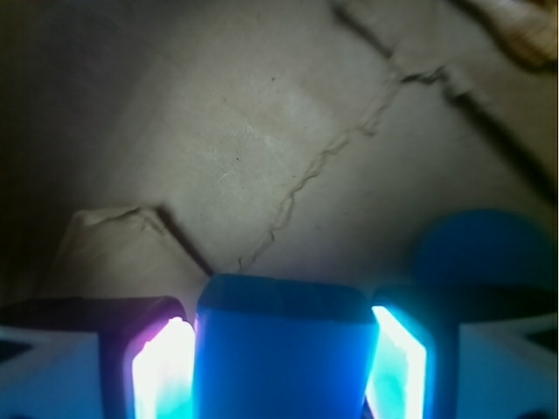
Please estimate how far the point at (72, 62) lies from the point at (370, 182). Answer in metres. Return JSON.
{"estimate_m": 0.112}
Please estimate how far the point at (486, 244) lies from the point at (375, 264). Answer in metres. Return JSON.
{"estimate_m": 0.040}
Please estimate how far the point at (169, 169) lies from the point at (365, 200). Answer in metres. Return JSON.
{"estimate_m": 0.073}
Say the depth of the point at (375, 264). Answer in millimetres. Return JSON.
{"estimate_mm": 103}
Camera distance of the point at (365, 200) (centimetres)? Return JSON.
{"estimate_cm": 10.2}
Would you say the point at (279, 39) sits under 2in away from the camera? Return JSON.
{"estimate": false}
